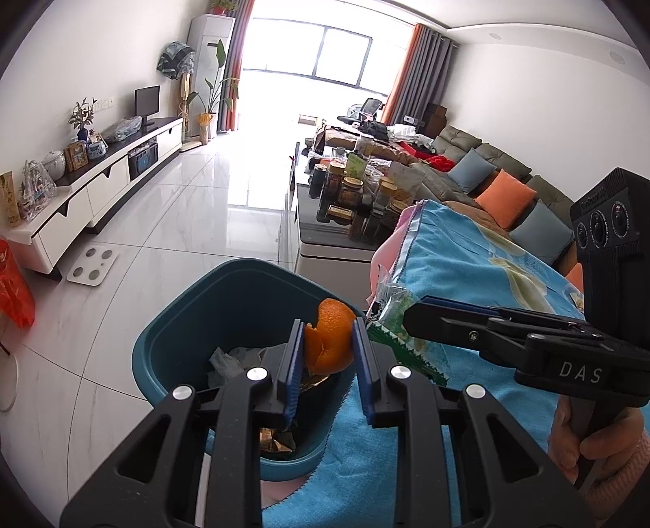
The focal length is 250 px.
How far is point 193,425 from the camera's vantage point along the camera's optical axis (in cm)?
5.4

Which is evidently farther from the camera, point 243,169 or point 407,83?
point 407,83

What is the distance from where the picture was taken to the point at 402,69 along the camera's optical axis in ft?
8.24

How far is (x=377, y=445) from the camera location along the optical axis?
0.11 m

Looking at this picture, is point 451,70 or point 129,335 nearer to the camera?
point 129,335

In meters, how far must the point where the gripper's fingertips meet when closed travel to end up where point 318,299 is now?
0.14

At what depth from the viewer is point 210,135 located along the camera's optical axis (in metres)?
2.56

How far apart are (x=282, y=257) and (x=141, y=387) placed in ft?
3.96

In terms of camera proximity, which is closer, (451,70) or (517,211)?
(517,211)

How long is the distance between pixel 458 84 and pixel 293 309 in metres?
3.72

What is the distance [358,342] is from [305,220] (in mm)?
817

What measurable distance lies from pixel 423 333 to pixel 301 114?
184.87 inches

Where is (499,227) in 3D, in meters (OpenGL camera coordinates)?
(1.187, 0.230, -1.427)

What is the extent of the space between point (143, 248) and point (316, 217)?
38.11 inches

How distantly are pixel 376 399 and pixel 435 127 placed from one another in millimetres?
3531

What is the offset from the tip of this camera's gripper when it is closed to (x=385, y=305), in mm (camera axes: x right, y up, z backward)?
(33, 9, -7)

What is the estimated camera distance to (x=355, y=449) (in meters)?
0.11

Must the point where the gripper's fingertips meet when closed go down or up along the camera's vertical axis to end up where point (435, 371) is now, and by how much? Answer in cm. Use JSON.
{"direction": "down", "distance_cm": 2.9}

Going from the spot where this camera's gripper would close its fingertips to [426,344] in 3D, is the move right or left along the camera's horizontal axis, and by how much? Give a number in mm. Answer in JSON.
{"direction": "right", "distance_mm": 56}

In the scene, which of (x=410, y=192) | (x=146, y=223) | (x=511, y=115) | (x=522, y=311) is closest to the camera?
(x=522, y=311)

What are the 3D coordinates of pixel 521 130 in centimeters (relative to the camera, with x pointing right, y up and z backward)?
(183.5, 123.5, -158.1)

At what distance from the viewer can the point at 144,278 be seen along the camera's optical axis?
37.06 inches

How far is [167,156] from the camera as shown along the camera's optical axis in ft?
6.00

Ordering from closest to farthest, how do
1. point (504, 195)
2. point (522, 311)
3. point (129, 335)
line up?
point (522, 311) → point (129, 335) → point (504, 195)

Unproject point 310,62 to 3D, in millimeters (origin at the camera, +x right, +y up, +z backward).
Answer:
(-302, 3548, -3428)

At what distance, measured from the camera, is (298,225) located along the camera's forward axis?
2.829ft

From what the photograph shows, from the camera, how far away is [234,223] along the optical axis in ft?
4.76
